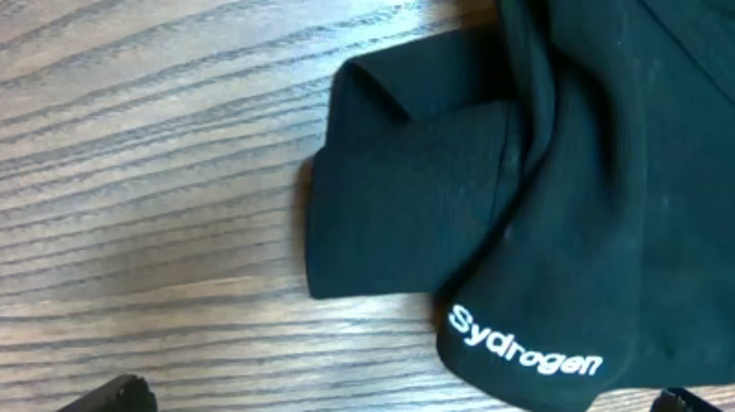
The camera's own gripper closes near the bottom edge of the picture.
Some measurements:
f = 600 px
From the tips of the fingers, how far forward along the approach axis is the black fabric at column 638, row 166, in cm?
7 centimeters.

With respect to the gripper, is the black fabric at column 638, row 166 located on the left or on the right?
right

